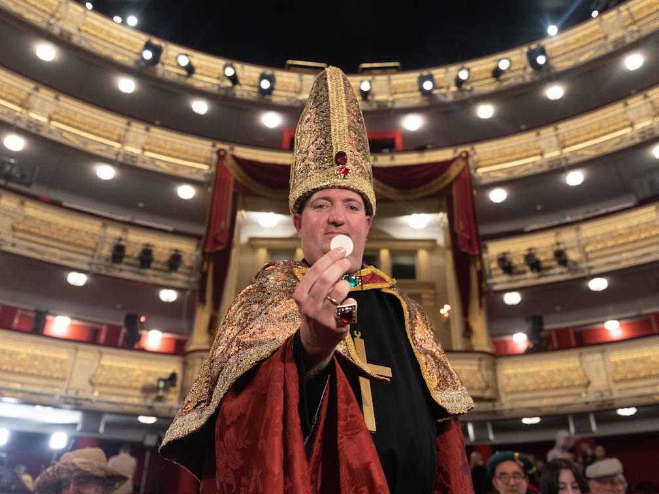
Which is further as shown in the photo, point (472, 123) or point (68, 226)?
point (472, 123)

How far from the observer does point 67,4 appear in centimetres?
1521

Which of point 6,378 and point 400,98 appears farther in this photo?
point 400,98

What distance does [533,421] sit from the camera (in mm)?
10956

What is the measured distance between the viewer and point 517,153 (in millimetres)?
14704

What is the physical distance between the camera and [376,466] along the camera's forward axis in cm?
122

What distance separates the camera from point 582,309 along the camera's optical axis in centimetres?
1337

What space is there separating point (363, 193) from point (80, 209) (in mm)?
12638

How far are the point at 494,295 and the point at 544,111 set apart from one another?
645cm

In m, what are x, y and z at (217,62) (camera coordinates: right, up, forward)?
(-3.62, 6.02, 16.85)

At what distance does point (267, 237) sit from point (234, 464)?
1245cm

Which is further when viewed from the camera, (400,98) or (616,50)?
(400,98)

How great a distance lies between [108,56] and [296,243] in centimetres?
757

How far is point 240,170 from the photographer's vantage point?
42.3ft

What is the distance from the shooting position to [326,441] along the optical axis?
1.30 m

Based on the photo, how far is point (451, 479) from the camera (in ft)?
5.28

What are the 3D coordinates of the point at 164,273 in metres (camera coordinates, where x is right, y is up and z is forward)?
(-4.04, -0.64, 12.93)

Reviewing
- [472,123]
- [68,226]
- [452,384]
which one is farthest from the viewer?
[472,123]

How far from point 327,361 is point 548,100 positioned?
1633cm

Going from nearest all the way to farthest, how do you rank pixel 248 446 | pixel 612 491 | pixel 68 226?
pixel 248 446, pixel 612 491, pixel 68 226

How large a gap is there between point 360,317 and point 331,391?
0.44 metres

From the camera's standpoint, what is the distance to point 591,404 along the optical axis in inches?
404

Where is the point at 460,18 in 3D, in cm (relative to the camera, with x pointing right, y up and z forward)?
(545, 952, 2092)
